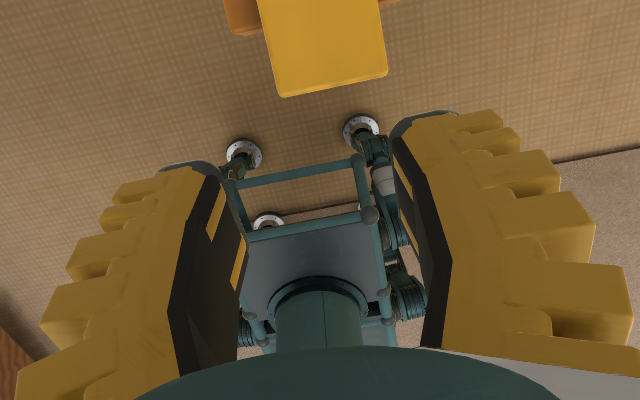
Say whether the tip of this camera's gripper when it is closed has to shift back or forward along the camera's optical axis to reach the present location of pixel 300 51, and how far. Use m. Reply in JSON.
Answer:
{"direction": "forward", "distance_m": 0.020}

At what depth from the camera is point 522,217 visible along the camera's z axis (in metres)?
0.08

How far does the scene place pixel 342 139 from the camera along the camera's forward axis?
127.1 centimetres

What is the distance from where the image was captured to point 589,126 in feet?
4.22

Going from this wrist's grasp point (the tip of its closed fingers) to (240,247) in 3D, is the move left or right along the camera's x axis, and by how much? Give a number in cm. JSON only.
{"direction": "left", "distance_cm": 2.0}

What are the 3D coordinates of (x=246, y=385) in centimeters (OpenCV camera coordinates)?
(-0.7, 1.7, 4.4)

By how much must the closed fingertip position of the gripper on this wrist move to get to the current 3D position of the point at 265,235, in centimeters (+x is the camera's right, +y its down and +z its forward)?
(-9.2, 5.8, 69.3)

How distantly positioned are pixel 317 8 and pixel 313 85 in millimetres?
21

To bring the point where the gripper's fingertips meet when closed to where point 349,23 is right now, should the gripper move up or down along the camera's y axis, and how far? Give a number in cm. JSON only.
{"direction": "up", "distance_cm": 5.4}

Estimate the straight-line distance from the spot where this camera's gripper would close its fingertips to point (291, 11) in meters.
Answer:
0.06

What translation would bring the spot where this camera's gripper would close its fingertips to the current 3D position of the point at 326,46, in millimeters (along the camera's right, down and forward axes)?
(3, -48, 20)

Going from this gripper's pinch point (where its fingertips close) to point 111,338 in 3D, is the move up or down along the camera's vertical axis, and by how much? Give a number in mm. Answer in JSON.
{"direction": "down", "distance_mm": 19}

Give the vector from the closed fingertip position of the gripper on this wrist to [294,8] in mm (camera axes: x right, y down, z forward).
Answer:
(-6, -58, 17)

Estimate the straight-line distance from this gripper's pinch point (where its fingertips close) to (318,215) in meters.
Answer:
1.29

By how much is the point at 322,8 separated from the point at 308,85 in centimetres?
2.2

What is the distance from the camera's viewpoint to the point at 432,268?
8.2 centimetres

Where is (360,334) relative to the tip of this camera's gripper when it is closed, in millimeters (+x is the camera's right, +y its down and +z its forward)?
(73, 237, 725)

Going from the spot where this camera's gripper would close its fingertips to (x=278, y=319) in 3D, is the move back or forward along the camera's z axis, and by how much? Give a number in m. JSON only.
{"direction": "forward", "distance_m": 0.756}

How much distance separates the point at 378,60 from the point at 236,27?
0.162ft

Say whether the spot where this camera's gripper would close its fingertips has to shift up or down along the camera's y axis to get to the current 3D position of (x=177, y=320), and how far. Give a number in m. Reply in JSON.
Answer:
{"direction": "down", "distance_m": 0.017}
